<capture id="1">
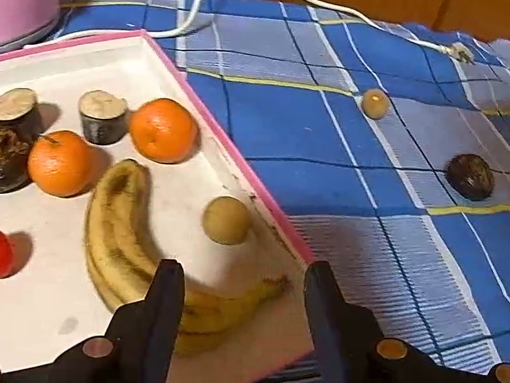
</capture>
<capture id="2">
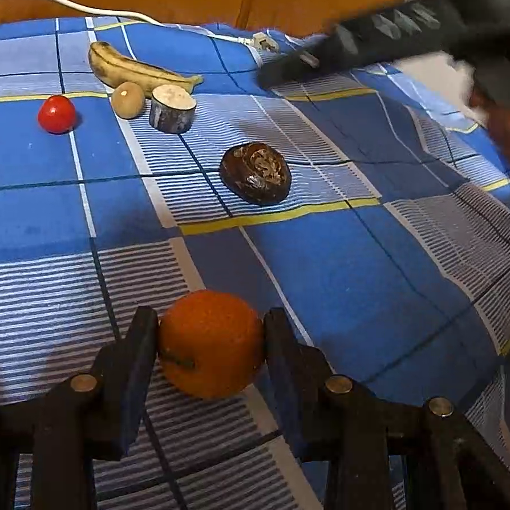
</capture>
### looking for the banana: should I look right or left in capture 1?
Left.

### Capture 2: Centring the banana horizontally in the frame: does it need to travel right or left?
Right.

